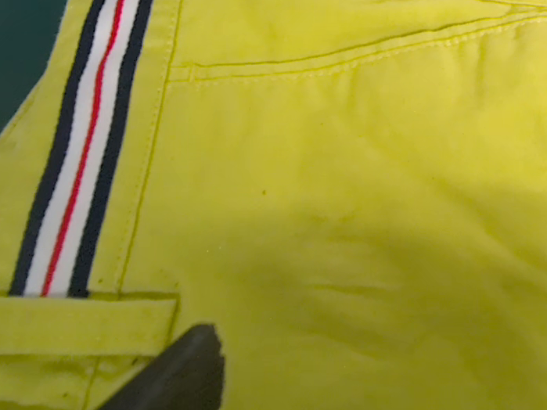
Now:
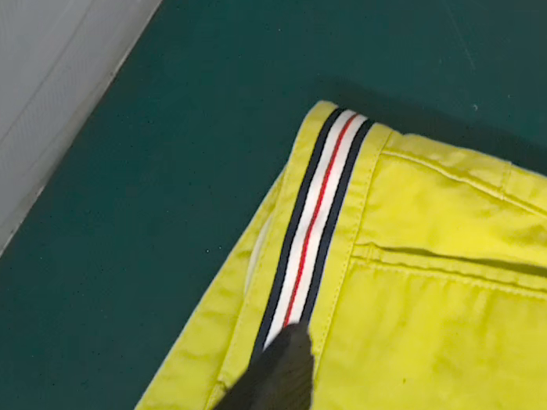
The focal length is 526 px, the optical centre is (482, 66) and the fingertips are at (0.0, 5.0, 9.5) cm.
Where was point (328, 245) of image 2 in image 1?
[132, 74]
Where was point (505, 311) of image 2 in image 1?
[372, 75]
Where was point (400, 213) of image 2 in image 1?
[223, 21]
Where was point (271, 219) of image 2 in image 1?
[43, 90]
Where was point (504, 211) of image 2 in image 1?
out of view
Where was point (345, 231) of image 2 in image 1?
[154, 53]
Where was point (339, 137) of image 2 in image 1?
out of view
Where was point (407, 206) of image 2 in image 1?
[231, 12]
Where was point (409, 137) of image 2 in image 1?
out of view
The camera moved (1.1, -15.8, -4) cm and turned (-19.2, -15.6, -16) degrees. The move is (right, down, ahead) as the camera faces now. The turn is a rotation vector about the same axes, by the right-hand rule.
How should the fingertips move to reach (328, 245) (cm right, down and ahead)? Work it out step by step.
Same point in image 1: (132, 74)
Lens distortion: small
Without the rotation = (132, 74) rotated by (19.2, 15.6, 16) degrees = (326, -171)
Shift in y = -171 - 245 = -416 px
Pixels from centre = -171 - 66 = -237 px
Depth = (focal length * move down - pixels from centre * move ahead) / shift = (526 * (-15.8) - (-237) * (-4)) / (-416) = (-8310.8 - 948) / (-416) = -9258.8 / (-416) = 22.3 cm
Right of the camera ~ -6.5 cm
Down from the camera ~ 7.1 cm
Offset = (right, down, depth) - fingertips = (-6.5, 7.1, 22.3) - (0.0, 5.0, 9.5) = (-6.5, 2.1, 12.8) cm
Between the fingers? no
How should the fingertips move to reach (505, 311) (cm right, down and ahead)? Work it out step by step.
Same point in image 1: (372, 75)
Lens distortion: small
Without the rotation = (372, 75) rotated by (19.2, 15.6, 16) degrees = (542, -116)
Shift in y = -116 - 311 = -427 px
Pixels from centre = -116 - 66 = -182 px
Depth = (focal length * move down - pixels from centre * move ahead) / shift = (526 * (-15.8) - (-182) * (-4)) / (-427) = (-8310.8 - 728) / (-427) = -9038.8 / (-427) = 21.2 cm
Right of the camera ~ 0.9 cm
Down from the camera ~ 9.2 cm
Offset = (right, down, depth) - fingertips = (0.9, 9.2, 21.2) - (0.0, 5.0, 9.5) = (0.9, 4.2, 11.7) cm
Between the fingers? no
